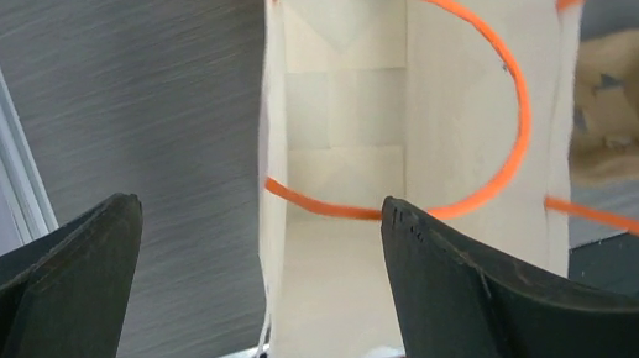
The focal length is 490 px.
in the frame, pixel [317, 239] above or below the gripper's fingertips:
below
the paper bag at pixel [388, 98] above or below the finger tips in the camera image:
above
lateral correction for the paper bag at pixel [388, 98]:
right
